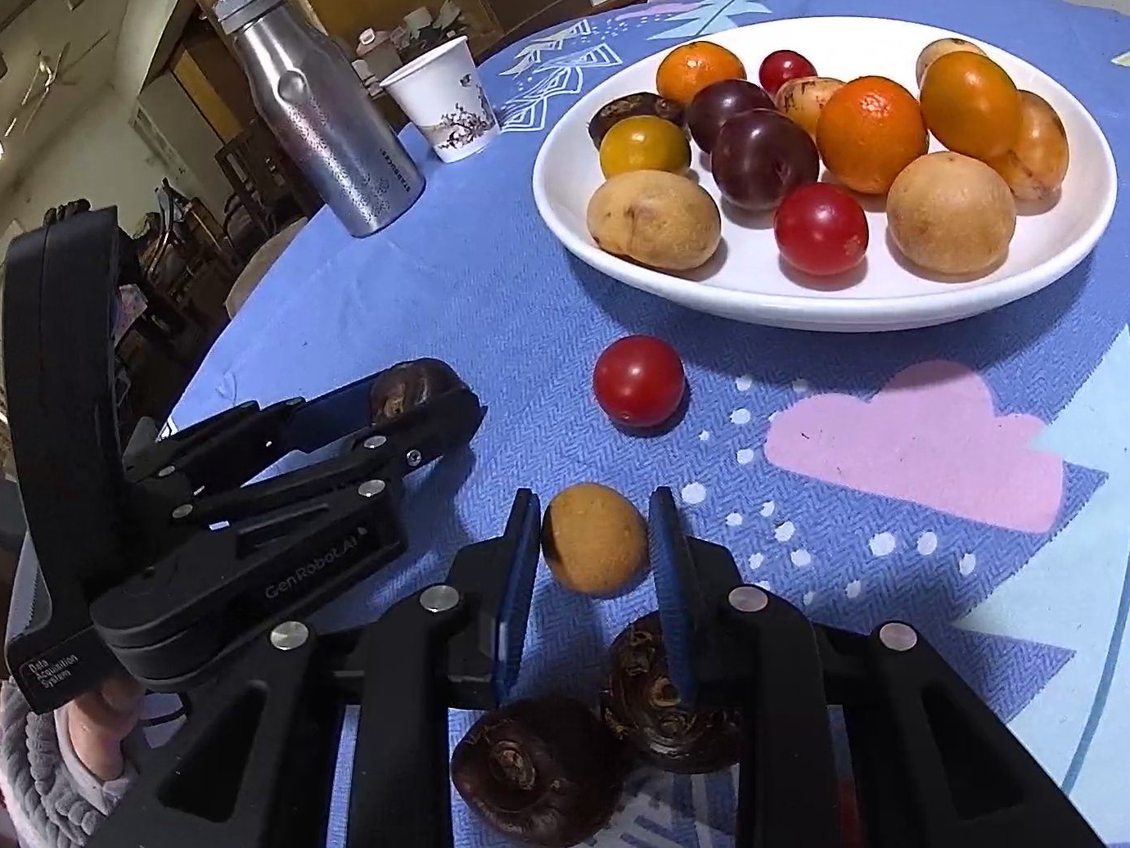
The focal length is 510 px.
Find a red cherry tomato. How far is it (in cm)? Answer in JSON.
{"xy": [639, 381], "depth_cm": 13.9}
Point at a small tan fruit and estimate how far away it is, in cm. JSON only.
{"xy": [594, 544], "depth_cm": 11.4}
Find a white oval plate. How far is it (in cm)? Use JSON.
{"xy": [799, 311], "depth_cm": 11.2}
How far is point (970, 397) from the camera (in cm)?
11.6
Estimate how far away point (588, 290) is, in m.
0.199
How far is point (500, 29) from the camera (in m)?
0.944
